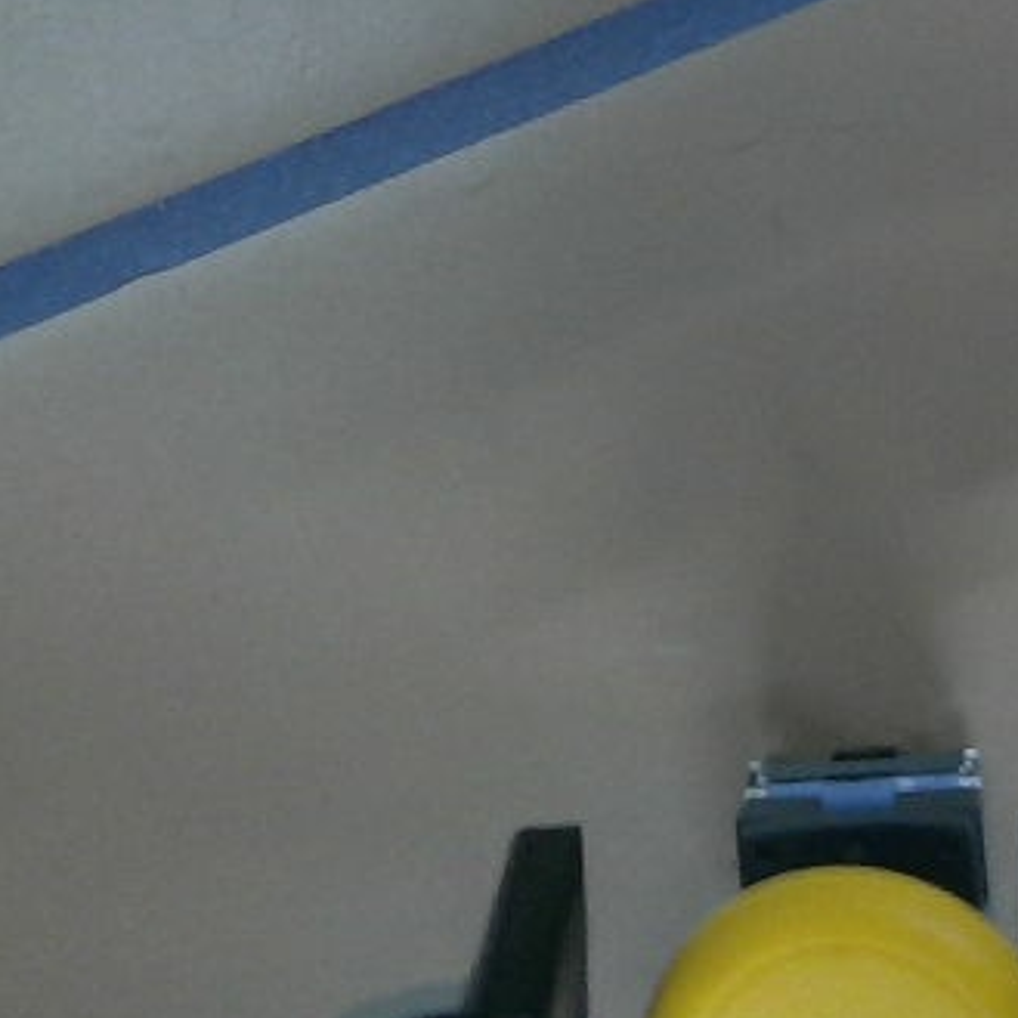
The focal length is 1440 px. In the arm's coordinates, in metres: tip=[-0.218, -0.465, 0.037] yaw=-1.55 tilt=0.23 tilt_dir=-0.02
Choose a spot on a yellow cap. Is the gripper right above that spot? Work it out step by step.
Yellow cap: at (858, 1016)
Going straight down, the gripper lands at: (800, 911)
Gap right in the image ≈ 0.003 m
Gap up in the image ≈ -0.001 m
Image right, in the arm's axes = (cos(yaw), sin(yaw)) = (cos(-1.55), sin(-1.55)) = (0.021, -1.000)
Image up, in the arm's axes = (-sin(yaw), cos(yaw)) = (1.000, 0.021)
Move = gap right × image right + gap up × image up = 0.003 × (0.021, -1.000) + (-0.001) × (1.000, 0.021) = (-0.001, -0.003) m
New position = tip + move = (-0.218, -0.465) + (-0.001, -0.003) = (-0.219, -0.468) m
Length of the move = √((-0.001)² + (-0.003)²) = 0.003 m
Lined up (within 0.02 m)? 0.003 < 0.02, so yes
